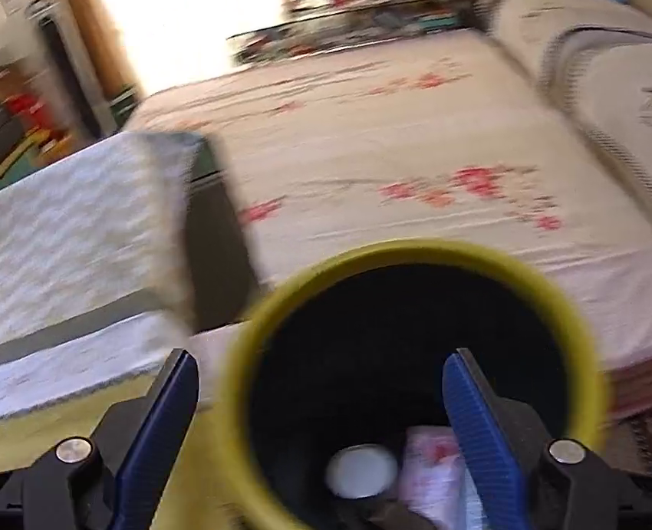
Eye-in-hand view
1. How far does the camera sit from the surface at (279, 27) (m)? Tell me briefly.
2.30 meters.
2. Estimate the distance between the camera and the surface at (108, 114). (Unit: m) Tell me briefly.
Depth: 2.38 meters.
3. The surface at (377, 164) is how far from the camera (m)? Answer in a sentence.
Its depth is about 1.33 meters.
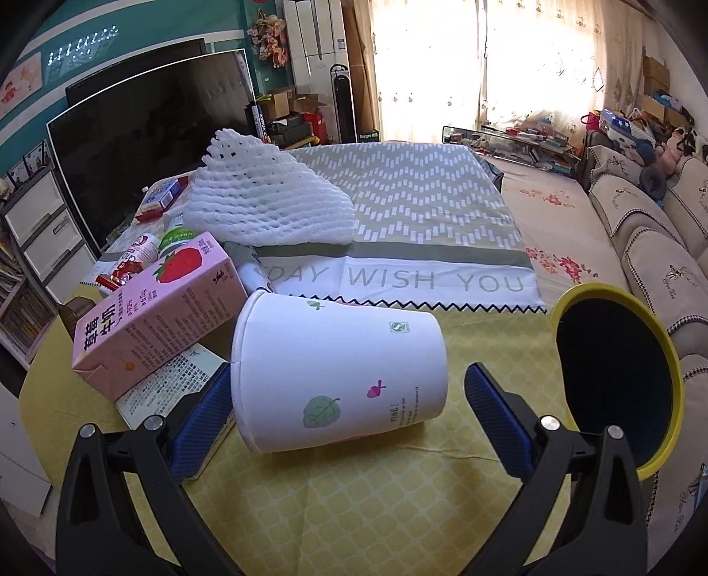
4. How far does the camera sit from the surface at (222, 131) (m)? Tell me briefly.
0.17 meters.
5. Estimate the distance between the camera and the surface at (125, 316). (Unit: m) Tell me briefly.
Depth: 0.11 meters.
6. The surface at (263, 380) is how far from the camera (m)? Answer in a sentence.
Its depth is about 0.09 meters.
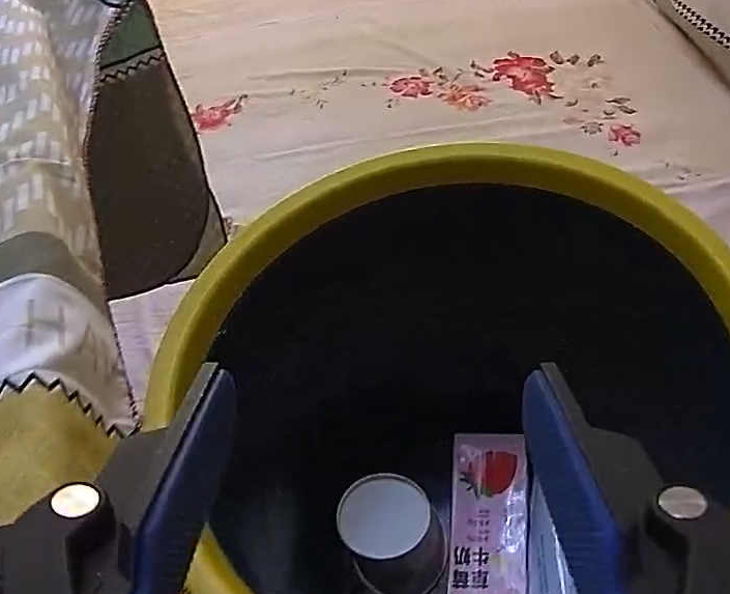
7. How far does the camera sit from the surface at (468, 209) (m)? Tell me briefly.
0.29 meters.
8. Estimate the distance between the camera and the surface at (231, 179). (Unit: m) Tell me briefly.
Depth: 1.02 meters.
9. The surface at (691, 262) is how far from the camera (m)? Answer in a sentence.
Its depth is about 0.23 meters.
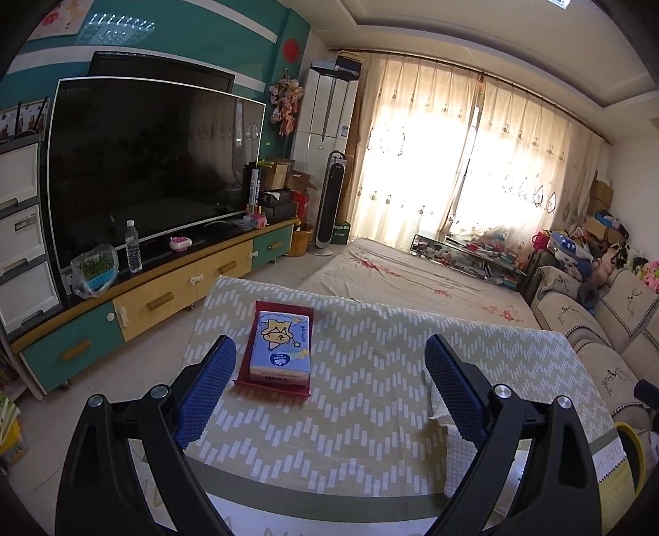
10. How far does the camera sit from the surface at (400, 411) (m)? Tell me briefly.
0.21 meters.
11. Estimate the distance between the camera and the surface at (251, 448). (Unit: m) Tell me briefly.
Depth: 0.15 meters.
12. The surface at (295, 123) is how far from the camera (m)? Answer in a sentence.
Its depth is about 2.05 meters.
